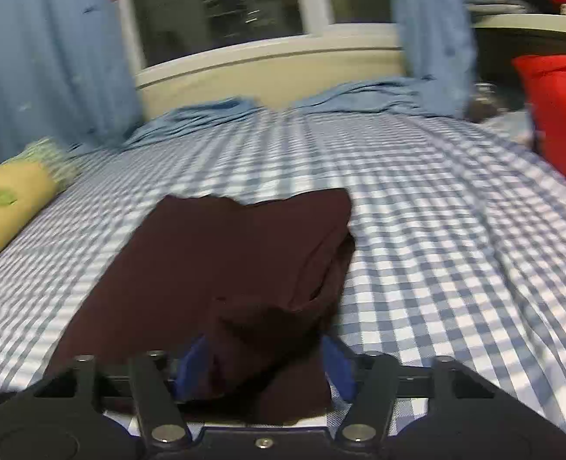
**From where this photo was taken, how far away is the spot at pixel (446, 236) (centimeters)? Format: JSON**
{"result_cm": 37.1}

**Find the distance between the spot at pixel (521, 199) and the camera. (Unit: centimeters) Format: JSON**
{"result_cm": 42.8}

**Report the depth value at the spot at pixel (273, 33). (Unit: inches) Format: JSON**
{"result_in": 49.6}

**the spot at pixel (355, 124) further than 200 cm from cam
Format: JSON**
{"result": false}

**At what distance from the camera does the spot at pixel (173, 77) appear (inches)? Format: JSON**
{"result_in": 48.6}

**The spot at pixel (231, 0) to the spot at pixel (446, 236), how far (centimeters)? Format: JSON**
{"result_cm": 138.7}

